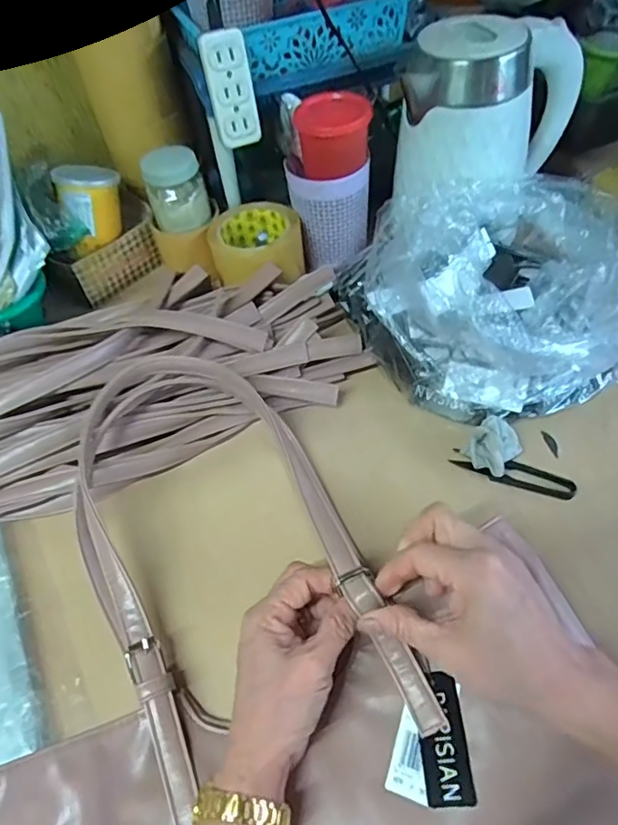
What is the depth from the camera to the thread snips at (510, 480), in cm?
45.6
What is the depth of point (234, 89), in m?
0.53
